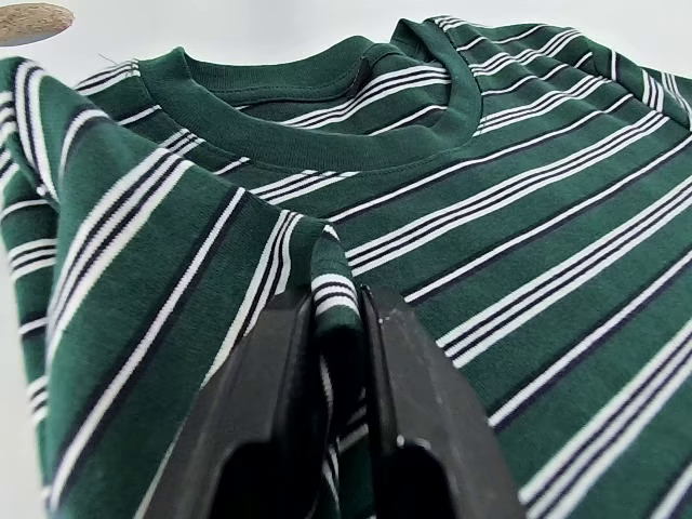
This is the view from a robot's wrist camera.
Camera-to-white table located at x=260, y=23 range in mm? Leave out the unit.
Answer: 196
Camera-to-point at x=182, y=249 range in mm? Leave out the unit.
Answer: 86
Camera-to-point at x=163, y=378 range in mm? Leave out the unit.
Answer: 73
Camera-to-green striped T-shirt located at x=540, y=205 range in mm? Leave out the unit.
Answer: 131
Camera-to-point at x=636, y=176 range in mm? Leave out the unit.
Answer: 147
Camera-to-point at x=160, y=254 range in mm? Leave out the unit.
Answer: 83
